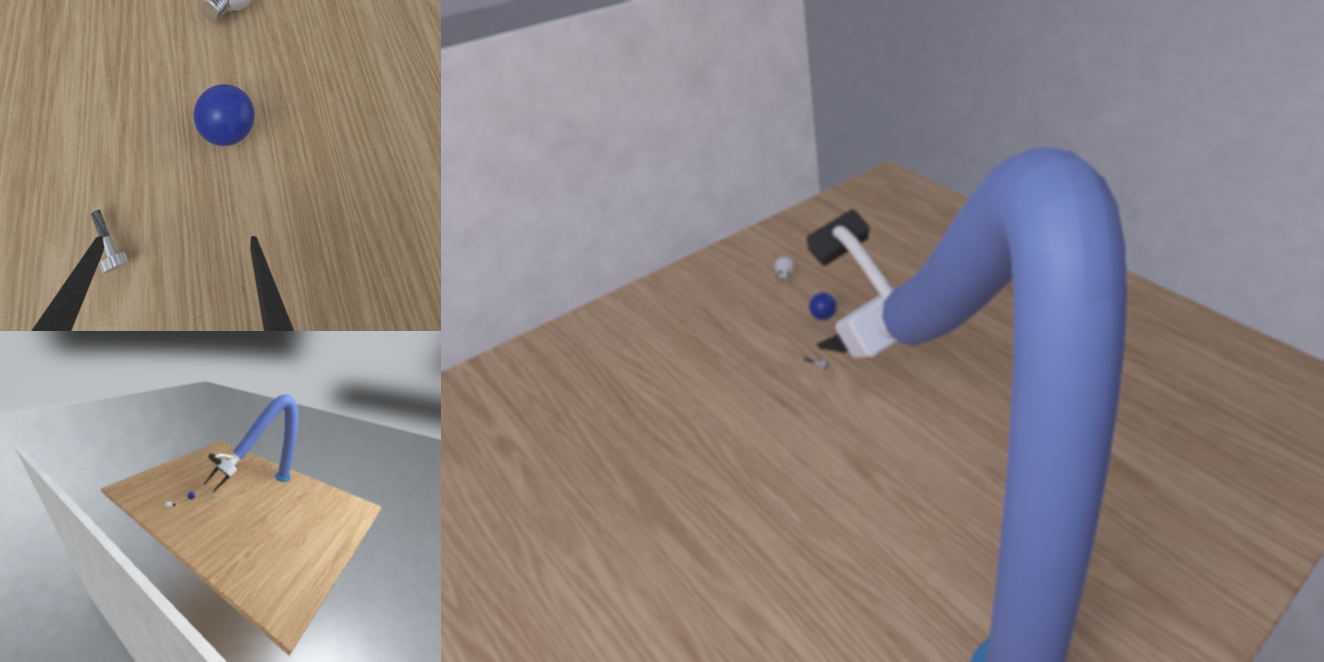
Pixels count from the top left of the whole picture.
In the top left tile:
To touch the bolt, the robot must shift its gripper 39 mm left, 20 mm down and 18 mm forward.
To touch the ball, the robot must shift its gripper 24 mm right, 40 mm up and 63 mm forward.
